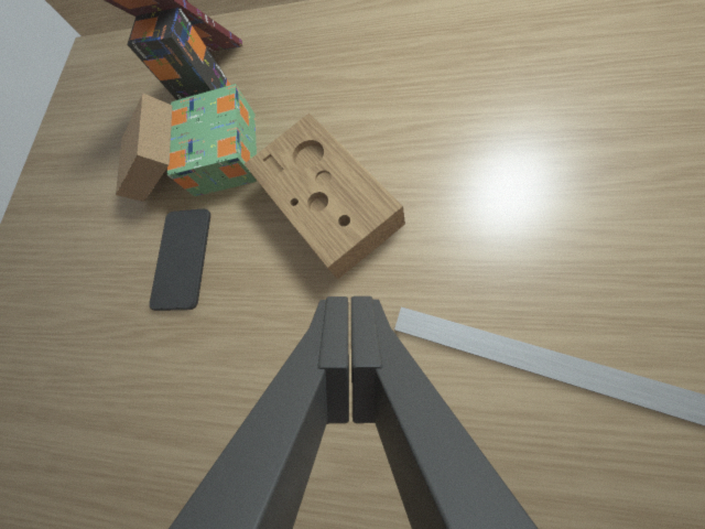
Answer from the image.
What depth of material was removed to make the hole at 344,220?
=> about 13 millimetres
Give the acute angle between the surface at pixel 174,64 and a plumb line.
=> about 0°
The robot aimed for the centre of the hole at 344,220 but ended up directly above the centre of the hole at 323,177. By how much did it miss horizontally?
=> about 64 millimetres
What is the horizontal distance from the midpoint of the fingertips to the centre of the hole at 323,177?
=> about 221 millimetres
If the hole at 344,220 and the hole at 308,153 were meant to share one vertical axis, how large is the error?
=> about 106 millimetres
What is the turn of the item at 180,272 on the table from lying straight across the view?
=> about 90°
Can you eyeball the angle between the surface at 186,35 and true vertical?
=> about 0°
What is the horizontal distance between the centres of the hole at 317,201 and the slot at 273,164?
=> about 84 millimetres
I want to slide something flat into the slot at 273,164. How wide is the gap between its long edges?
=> about 13 millimetres
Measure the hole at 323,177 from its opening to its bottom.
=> about 5 millimetres
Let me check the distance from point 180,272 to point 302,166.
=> about 215 millimetres
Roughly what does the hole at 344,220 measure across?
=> about 14 millimetres
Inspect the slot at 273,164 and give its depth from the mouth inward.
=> about 5 millimetres
